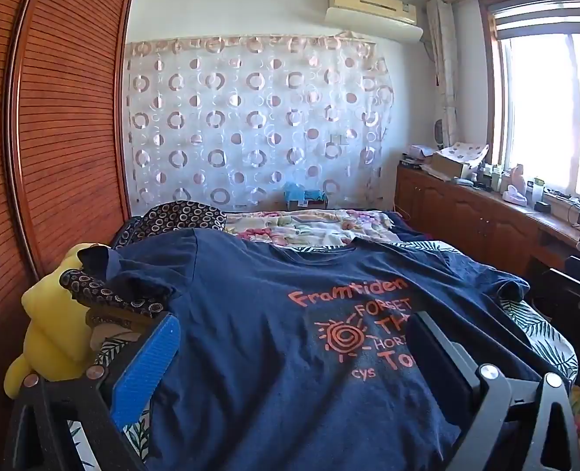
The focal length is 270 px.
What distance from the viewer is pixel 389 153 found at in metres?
2.231

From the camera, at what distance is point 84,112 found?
28.21 inches

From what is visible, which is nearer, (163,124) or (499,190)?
(499,190)

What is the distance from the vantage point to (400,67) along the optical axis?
195.5 centimetres

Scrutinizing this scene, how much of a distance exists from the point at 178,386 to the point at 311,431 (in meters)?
0.145

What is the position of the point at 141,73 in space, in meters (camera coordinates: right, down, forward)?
(-1.204, -1.313, 1.658)

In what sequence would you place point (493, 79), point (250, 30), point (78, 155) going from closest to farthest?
point (78, 155) → point (493, 79) → point (250, 30)

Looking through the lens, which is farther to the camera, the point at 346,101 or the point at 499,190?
the point at 346,101

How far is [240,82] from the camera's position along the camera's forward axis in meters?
1.858

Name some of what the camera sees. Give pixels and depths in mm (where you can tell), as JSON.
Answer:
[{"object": "cluttered wooden cabinet", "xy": [473, 218], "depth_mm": 1455}, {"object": "yellow plush toy", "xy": [50, 331]}, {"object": "floral quilt", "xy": [298, 227], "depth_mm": 1391}, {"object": "slatted wardrobe", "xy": [58, 144]}, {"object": "navy T-shirt", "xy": [281, 305], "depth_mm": 369}, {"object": "dark ring-patterned cloth", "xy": [106, 292]}]

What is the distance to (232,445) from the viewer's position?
0.599 ft

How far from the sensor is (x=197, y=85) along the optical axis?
1.804 metres

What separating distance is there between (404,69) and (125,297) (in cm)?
263.0

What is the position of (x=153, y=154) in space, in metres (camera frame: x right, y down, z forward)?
(-1.115, -0.664, 1.944)

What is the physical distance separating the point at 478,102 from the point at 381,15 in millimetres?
1052

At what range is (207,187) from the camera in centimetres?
212.6

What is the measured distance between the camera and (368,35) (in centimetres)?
182.4

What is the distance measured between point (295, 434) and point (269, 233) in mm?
1142
